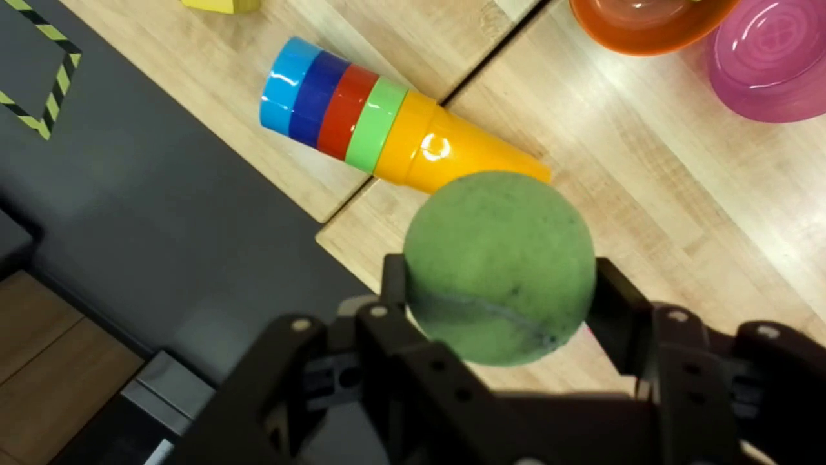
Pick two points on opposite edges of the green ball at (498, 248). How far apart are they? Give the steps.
Real span ≈ 6.4 cm
Edges: (491, 172), (509, 365)
Span in pixels = √((509 - 491)² + (365 - 172)²) = 194 px
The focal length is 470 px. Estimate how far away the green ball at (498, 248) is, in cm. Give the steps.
Depth = focal length × real span / span in pixels = 470 × 6.4 / 194 = 15.5 cm
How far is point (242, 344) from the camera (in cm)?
224.1
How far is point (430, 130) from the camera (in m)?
0.41
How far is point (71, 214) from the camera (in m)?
2.08
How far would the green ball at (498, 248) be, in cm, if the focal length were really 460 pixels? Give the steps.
Depth = focal length × real span / span in pixels = 460 × 6.4 / 194 = 15.2 cm
